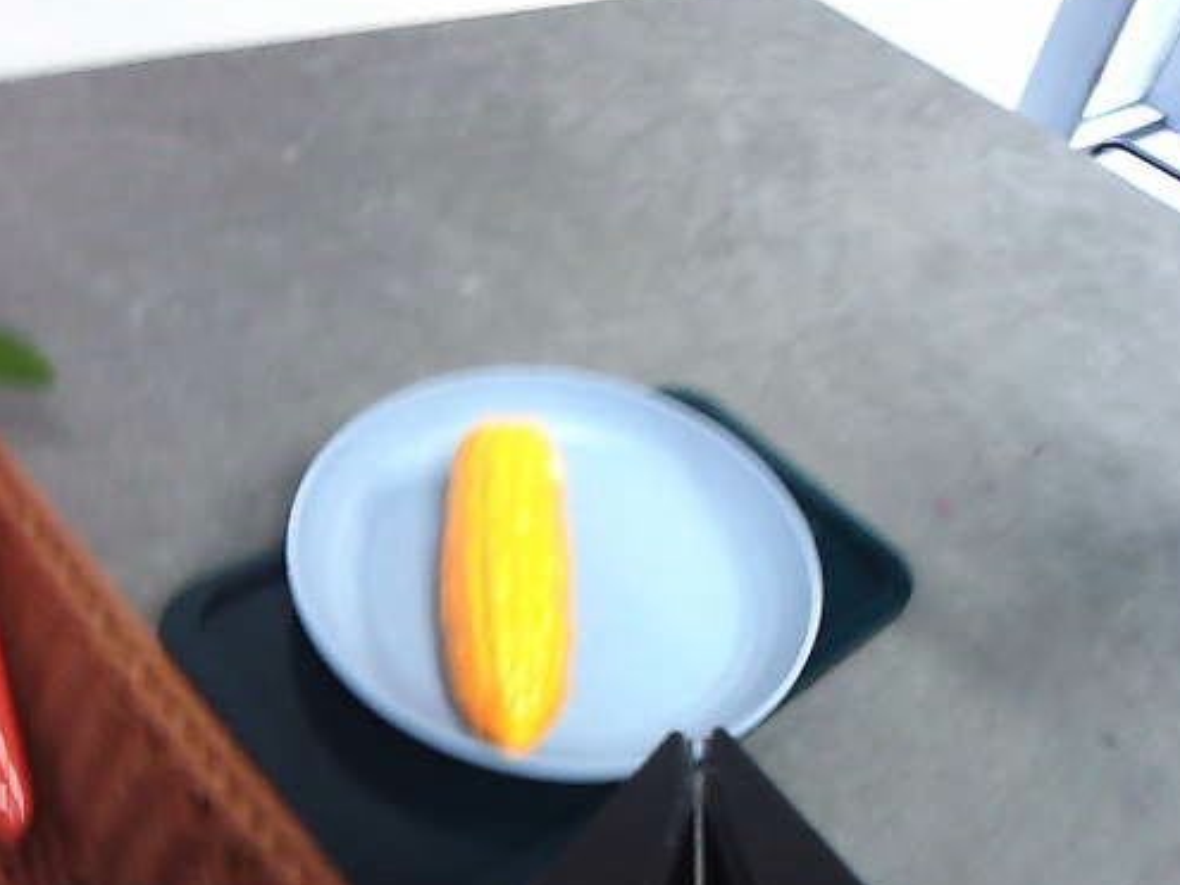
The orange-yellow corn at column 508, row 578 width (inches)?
1.9

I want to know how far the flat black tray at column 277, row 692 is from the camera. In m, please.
0.371

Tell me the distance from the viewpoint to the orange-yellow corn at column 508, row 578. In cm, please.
38.0

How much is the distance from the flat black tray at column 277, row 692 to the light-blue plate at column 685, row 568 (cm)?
16.5

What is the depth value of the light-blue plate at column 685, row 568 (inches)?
17.9

